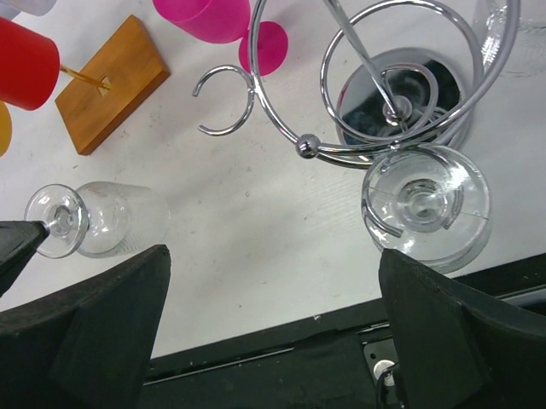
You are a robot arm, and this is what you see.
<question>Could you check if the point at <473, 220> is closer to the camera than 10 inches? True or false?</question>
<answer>true</answer>
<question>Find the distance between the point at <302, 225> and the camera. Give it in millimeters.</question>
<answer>approximately 470 millimeters</answer>
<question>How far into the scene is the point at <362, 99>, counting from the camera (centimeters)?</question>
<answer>approximately 42.8 centimeters</answer>
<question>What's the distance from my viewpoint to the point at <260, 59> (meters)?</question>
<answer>approximately 0.496 meters</answer>
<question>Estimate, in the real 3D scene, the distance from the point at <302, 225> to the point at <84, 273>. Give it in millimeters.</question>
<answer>approximately 404 millimeters</answer>
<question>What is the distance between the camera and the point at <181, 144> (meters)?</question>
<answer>approximately 0.554 meters</answer>
